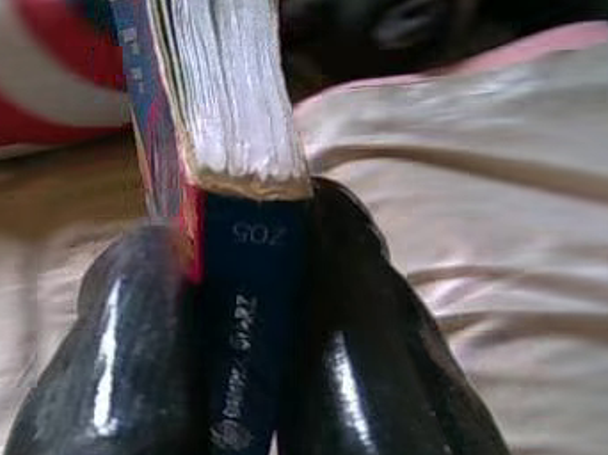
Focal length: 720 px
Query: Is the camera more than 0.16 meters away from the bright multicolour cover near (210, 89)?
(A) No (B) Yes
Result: (A)
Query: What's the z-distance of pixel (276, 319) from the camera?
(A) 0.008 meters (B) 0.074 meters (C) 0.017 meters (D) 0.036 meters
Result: (B)
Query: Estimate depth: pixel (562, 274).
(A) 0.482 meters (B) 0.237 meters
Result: (A)
